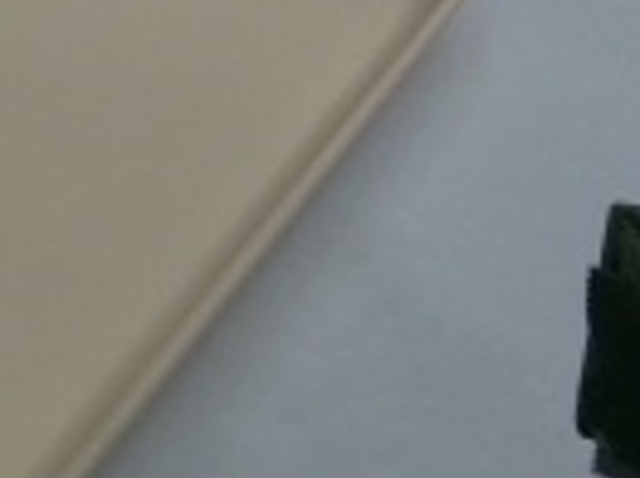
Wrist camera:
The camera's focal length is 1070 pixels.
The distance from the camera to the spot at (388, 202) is 0.201 metres.
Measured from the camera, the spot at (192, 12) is 0.212 metres away.
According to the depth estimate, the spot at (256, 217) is 0.189 metres from the camera.
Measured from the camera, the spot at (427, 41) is 0.214 metres away.
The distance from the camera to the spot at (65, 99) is 0.192 metres.
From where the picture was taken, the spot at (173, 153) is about 0.192 metres away.
